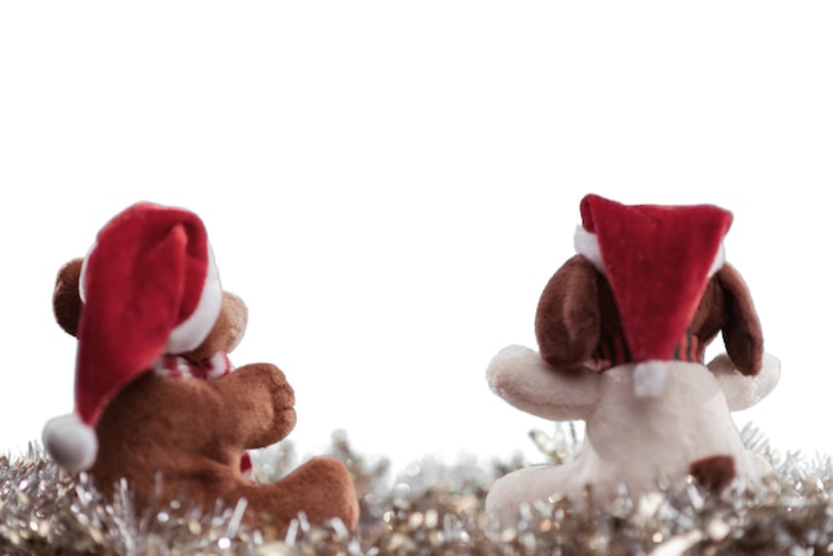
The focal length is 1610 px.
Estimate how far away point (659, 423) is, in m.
0.752
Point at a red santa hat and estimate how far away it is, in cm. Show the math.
Location: (135, 314)
Edges: (60, 463), (185, 210)
Size in the image = sqrt((185 - 60)^2 + (463 - 210)^2) = 282 px
True size: about 12.6 cm
Depth = focal length * true size / size in the image = 1610 * 12.6 / 282 = 71.9 cm
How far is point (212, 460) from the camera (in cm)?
74.1
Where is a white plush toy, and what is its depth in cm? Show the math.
Location: (640, 359)
Edges: (595, 500), (691, 205)
Size in the image = sqrt((691 - 595)^2 + (500 - 205)^2) = 310 px
True size: about 14.7 cm
Depth = focal length * true size / size in the image = 1610 * 14.7 / 310 = 76.3 cm
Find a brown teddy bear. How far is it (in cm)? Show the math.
Location: (177, 381)
Edges: (92, 248), (278, 532)
Size in the image = sqrt((278 - 92)^2 + (532 - 248)^2) = 339 px
True size: about 15.6 cm
Depth = focal length * true size / size in the image = 1610 * 15.6 / 339 = 74.1 cm
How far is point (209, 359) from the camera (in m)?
0.768
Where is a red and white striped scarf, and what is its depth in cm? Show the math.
Location: (205, 374)
Edges: (180, 355), (253, 480)
Size in the image = sqrt((253 - 180)^2 + (480 - 355)^2) = 145 px
True size: about 6.9 cm
Depth = focal length * true size / size in the image = 1610 * 6.9 / 145 = 76.6 cm
